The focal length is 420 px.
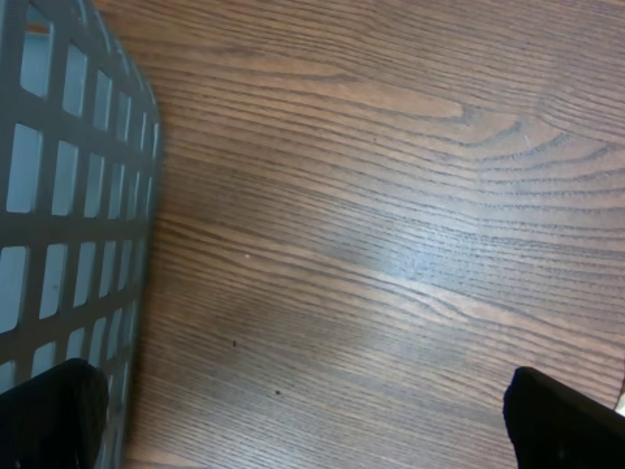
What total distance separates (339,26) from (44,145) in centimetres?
22.1

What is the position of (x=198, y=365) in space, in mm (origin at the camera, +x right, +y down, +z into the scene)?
(-80, 92, 294)

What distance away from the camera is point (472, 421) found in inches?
11.29

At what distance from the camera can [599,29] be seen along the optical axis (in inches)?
11.33

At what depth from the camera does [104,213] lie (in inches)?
7.67

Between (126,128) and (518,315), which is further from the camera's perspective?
(518,315)

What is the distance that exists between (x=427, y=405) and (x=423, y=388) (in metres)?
0.01

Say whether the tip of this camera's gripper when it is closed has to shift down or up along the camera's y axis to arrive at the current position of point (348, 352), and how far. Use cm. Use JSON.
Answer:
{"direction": "down", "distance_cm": 4.7}

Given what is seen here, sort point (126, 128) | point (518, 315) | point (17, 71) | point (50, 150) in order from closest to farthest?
point (17, 71)
point (50, 150)
point (126, 128)
point (518, 315)

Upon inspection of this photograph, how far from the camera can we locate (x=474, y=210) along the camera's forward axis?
289mm

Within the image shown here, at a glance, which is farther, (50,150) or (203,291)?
(203,291)

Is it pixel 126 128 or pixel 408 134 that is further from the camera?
pixel 408 134

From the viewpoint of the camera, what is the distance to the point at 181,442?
0.29m

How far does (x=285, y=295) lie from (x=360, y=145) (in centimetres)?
11.5

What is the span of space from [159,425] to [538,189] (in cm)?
30.9

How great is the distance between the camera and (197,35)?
29.6 centimetres

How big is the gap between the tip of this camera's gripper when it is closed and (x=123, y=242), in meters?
0.17

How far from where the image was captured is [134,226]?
0.25 meters

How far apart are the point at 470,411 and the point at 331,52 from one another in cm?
26.3

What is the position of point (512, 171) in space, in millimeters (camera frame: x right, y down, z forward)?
(135, -43, 288)

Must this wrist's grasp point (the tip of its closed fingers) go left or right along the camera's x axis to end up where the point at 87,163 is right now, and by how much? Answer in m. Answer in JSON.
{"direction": "left", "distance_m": 0.089}

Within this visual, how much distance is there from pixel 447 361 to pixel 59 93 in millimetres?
267

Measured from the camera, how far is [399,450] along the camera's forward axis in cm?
28.8

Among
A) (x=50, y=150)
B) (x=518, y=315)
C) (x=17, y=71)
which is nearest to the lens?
(x=17, y=71)

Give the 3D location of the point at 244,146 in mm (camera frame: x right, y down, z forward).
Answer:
(-48, -61, 294)

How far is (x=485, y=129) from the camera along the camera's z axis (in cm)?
28.9

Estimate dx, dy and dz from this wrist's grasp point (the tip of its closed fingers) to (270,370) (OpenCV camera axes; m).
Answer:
(-0.026, 0.060, 0.197)
